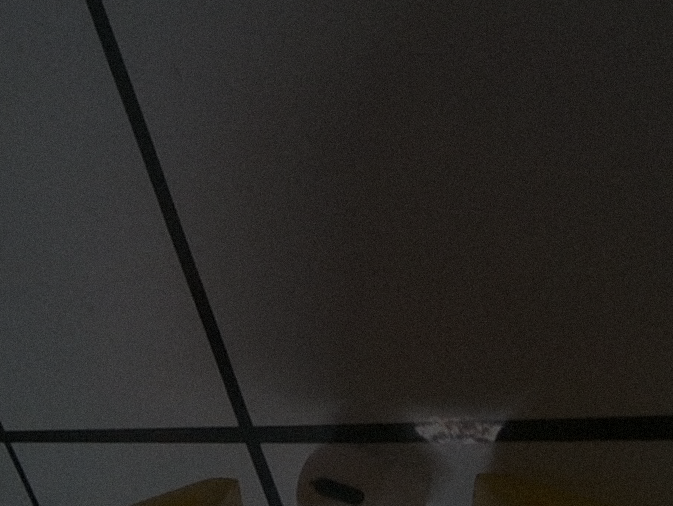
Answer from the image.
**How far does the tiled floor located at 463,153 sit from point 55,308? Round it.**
11 centimetres

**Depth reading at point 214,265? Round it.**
11 centimetres

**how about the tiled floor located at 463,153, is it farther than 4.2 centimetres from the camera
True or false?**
true

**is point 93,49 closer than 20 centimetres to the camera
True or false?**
true

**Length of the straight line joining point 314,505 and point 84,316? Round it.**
7 centimetres

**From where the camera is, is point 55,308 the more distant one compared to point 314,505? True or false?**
true

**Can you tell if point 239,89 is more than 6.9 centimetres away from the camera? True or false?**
true

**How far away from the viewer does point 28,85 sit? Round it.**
12 centimetres

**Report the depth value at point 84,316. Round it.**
14 centimetres

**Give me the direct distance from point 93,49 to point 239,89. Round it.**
3 centimetres

